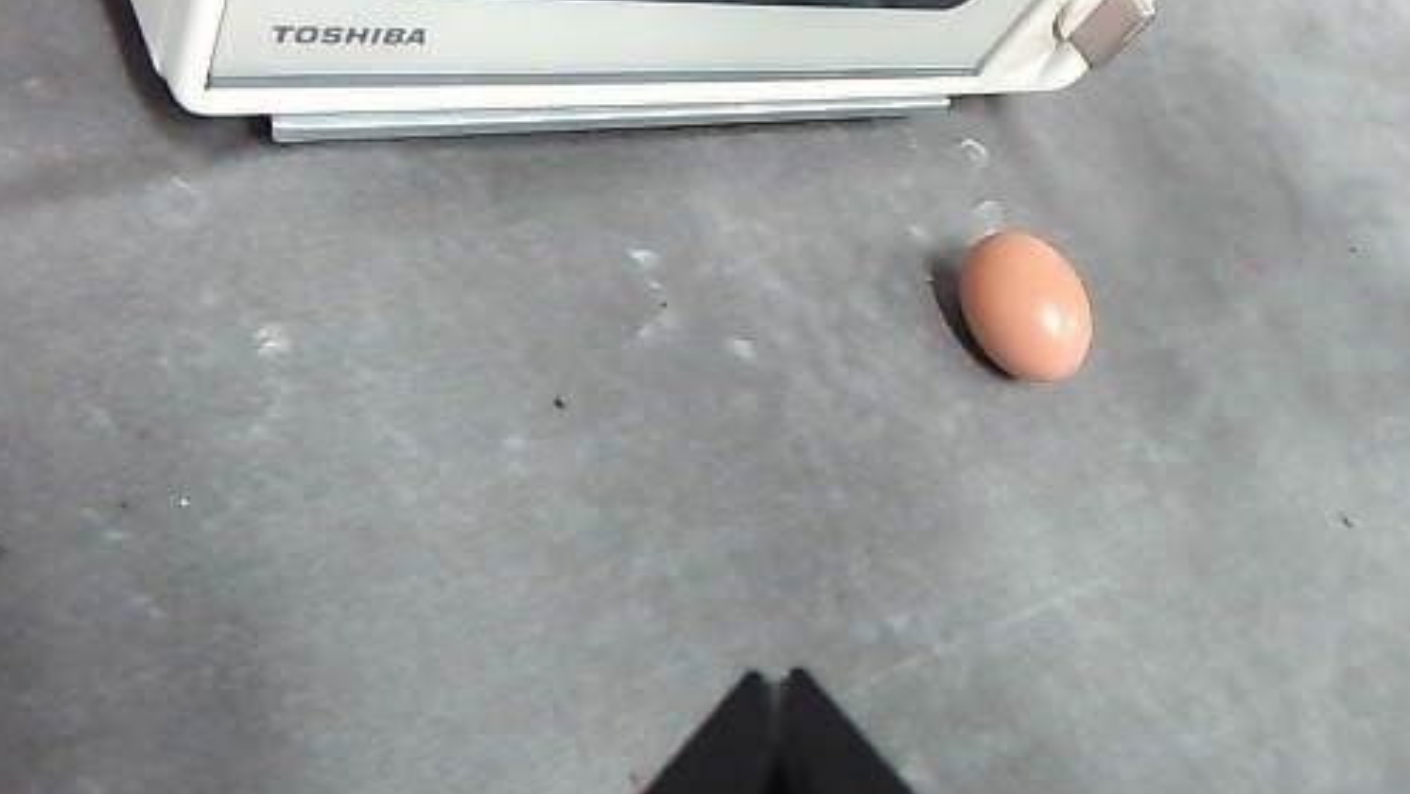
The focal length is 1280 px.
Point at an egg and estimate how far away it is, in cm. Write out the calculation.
Pixel: (1025, 302)
Edge pixels: (990, 235), (1062, 377)
Span in the image = √((1062 − 990)² + (377 − 235)²) = 159 px
Actual span ≈ 6.0 cm
Distance from the camera = focal length × actual span ÷ span in the image = 1280 × 6.0 ÷ 159 = 48.3 cm
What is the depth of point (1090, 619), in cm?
44.3
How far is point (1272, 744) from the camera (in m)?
0.454
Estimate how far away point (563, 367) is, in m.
0.387
